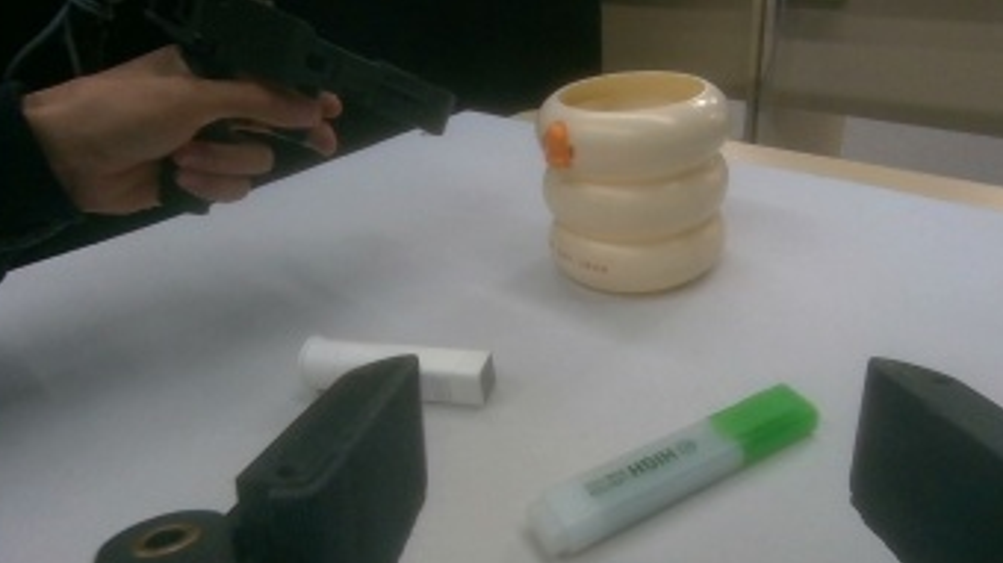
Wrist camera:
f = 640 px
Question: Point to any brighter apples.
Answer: I'd need a view that shows the brighter apples, and this one doesn't.

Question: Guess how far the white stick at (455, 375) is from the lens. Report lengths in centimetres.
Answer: It's roughly 28.6 centimeters from the lens.

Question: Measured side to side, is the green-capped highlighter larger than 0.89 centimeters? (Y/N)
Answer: Y.

